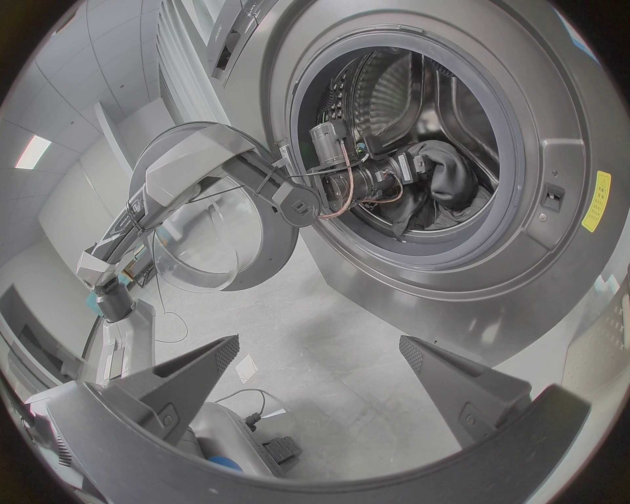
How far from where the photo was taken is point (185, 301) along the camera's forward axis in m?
1.059

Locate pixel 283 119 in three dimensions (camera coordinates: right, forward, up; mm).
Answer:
(-55, 241, 225)

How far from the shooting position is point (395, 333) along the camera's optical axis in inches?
18.20

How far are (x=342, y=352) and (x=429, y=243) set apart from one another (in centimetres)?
42.0

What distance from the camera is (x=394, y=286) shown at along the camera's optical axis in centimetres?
33.1

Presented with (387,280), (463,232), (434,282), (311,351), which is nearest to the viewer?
(463,232)

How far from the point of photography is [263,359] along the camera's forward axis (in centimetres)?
55.1

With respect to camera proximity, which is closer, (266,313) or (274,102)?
(274,102)

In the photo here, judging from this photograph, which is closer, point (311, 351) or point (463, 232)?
point (463, 232)

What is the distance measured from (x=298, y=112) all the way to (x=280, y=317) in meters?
0.685

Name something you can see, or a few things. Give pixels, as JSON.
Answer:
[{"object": "flat rectangular ceiling light", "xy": [32, 151]}]

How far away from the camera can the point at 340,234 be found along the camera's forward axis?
14.54 inches

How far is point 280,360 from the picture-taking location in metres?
0.528

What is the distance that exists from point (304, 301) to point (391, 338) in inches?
14.54

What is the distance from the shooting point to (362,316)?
55.1cm

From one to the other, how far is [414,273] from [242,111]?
465 millimetres

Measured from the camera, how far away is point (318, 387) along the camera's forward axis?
1.389 feet

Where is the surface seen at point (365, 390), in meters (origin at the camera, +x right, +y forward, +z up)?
(0.138, 0.374, -0.381)
